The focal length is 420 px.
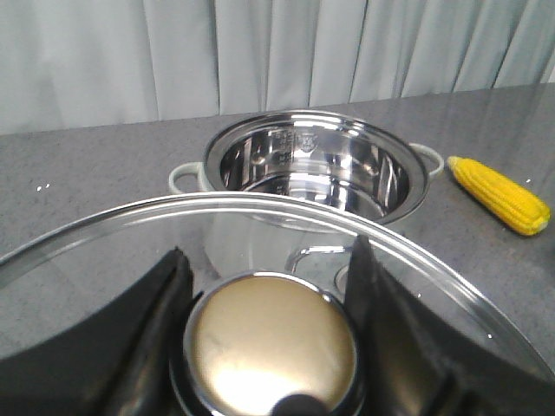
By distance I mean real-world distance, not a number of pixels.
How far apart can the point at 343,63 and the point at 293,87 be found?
111mm

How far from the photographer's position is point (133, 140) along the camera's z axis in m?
0.72

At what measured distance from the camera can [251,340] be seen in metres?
0.09

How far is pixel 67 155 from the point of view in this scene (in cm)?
67.5

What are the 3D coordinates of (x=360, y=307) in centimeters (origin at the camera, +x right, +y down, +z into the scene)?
(2.1, 3.0, 10.8)

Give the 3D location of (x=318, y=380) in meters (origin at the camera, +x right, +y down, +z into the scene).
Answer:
(0.008, 0.039, 0.088)

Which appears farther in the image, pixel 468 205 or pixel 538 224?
pixel 468 205

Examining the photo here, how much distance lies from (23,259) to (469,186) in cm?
60.4

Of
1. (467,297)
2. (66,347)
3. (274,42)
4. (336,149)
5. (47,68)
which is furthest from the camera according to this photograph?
(274,42)

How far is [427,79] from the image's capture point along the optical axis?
37.09 inches

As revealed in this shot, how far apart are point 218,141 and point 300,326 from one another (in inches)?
15.31

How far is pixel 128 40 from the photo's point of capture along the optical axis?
0.69 meters

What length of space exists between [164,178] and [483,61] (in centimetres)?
75.8

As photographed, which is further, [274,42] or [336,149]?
[274,42]

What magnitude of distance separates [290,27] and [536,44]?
2.003 feet

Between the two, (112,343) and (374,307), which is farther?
(374,307)

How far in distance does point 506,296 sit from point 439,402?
0.49 meters

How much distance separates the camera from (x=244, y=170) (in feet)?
1.66

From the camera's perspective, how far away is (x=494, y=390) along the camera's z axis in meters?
0.06

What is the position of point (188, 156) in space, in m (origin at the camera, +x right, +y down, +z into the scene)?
(-0.146, -0.053, 0.693)

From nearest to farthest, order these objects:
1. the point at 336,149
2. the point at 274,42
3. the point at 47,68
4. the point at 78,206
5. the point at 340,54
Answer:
the point at 336,149
the point at 78,206
the point at 47,68
the point at 274,42
the point at 340,54

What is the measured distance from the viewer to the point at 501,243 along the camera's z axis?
559 mm

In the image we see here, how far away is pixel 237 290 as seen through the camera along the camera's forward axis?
0.10 meters
